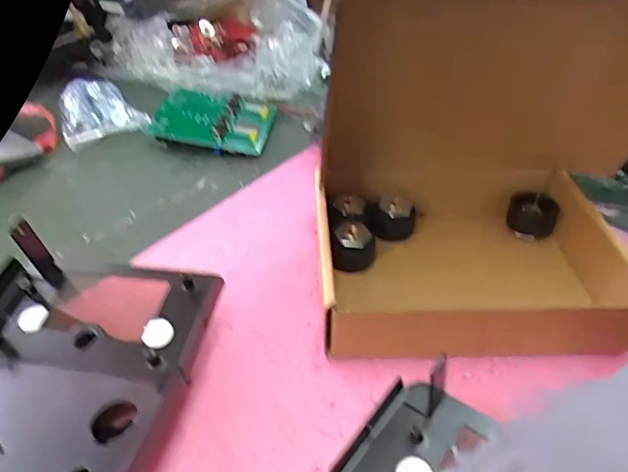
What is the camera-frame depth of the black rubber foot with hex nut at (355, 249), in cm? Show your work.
Opposite edges: (350, 221), (350, 273)
Real size across the view ≈ 3.3 cm
Apparent size = 273 - 221 = 52 px
Focal length ≈ 500 px
Distance = focal length × real size / apparent size = 500 × 3.3 / 52 = 31.7 cm
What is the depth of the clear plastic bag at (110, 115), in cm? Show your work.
Opposite edges: (60, 118), (150, 118)
Real size across the view ≈ 8.7 cm
Apparent size = 150 - 60 = 90 px
Distance = focal length × real size / apparent size = 500 × 8.7 / 90 = 48.3 cm
